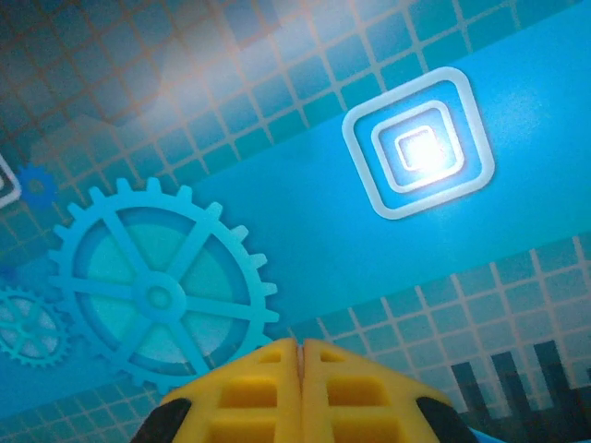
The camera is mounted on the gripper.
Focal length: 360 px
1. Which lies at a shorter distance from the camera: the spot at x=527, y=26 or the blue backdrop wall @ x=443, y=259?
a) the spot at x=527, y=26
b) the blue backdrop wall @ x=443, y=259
a) the spot at x=527, y=26
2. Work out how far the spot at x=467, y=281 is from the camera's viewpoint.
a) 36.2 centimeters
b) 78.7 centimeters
a) 36.2 centimeters
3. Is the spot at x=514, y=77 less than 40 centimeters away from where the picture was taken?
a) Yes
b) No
a) Yes
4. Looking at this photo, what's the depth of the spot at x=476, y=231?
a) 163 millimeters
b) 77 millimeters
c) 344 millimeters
c) 344 millimeters
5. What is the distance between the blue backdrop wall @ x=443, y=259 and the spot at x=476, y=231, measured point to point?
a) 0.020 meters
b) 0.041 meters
b) 0.041 meters
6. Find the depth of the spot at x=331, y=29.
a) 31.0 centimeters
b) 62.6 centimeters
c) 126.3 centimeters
a) 31.0 centimeters
